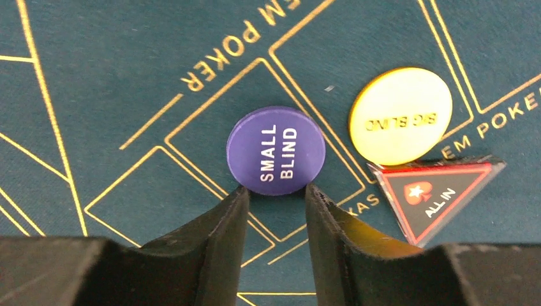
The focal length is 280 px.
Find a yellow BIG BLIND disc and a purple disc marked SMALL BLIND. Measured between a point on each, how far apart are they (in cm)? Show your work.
Yellow BIG BLIND disc: at (400, 116), depth ≈ 12.9 cm
Purple disc marked SMALL BLIND: at (275, 151), depth ≈ 12.8 cm
Difference in the image plane ≈ 6.0 cm
Depth difference = 12.9 - 12.8 = 0.1 cm
Total distance = √(difference in the image plane² + depth difference²) = √(6.0² + 0.1²) = 6.0 cm
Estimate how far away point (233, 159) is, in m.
0.129
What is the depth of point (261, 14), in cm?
10.7
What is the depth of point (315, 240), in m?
0.108
